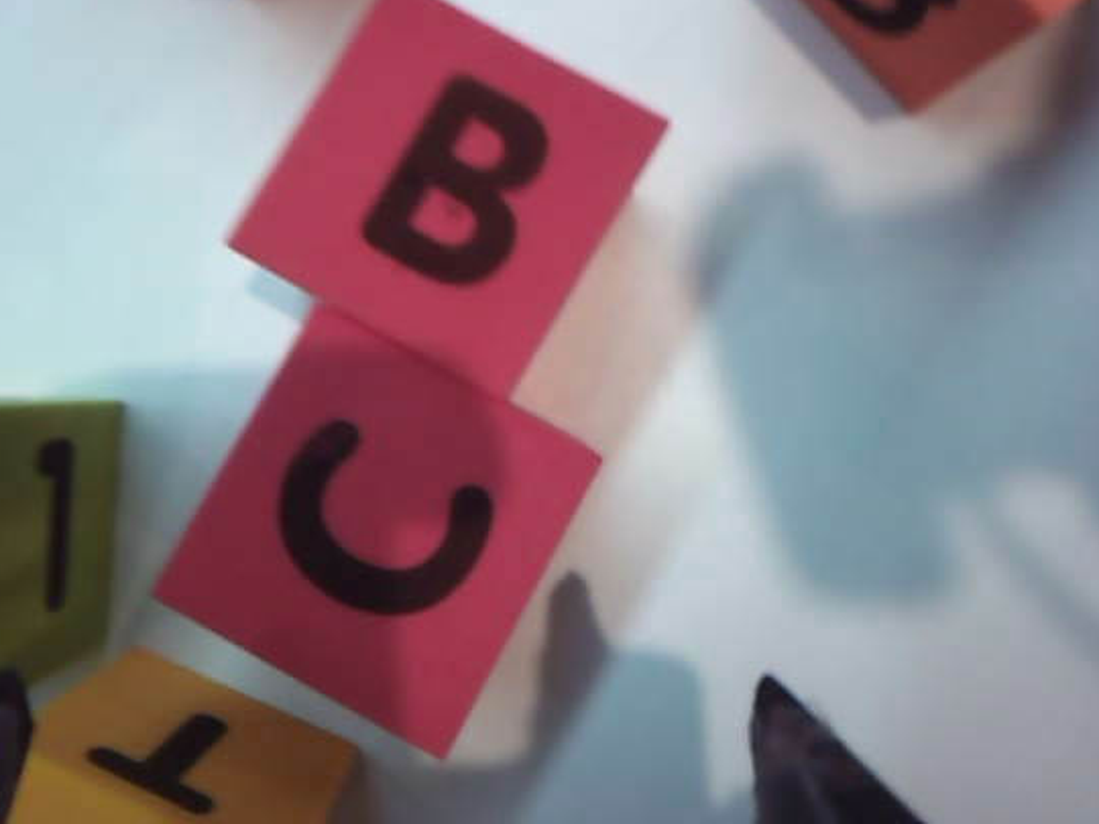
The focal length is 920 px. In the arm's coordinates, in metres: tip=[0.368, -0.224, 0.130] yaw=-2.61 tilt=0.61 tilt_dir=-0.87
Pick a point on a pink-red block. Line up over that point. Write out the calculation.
Pink-red block: pixel (371, 538)
Where the gripper would land: (443, 621)
Gap right in the picture ~ -0.011 m
Gap up in the picture ~ 0.011 m
Picture right, in the arm's axes = (cos(yaw), sin(yaw)) = (cos(-2.61), sin(-2.61)) = (-0.862, -0.507)
Picture up, in the arm's axes = (-sin(yaw), cos(yaw)) = (0.507, -0.862)
Move = gap right * picture right + gap up * picture up = -0.011 * (-0.862, -0.507) + 0.011 * (0.507, -0.862) = (0.015, -0.004) m
Target = tip + move = (0.368, -0.224) + (0.015, -0.004) = (0.383, -0.228) m
Length of the move = sqrt(0.015**2 + (-0.004)**2) = 0.016 m
Lined up to begin with (within 0.02 m)? 0.016 < 0.02, so yes
